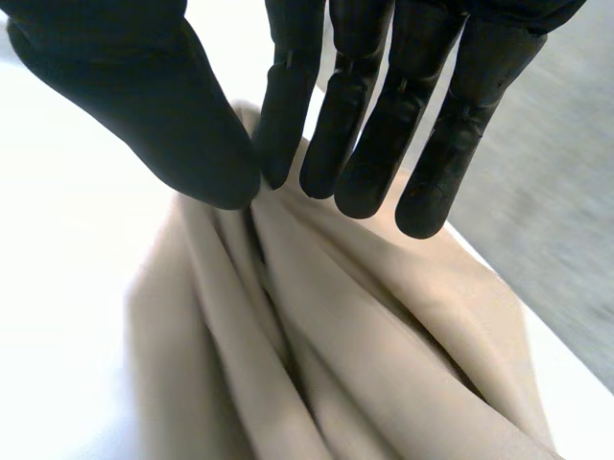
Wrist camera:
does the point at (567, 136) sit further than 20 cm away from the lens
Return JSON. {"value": true}
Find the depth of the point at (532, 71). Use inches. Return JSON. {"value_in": 23}
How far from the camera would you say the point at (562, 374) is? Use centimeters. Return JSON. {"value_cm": 50}
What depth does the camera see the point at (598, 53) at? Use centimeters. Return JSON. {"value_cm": 53}
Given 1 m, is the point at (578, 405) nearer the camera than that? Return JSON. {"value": true}
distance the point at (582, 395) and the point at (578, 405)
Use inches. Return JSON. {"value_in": 1}
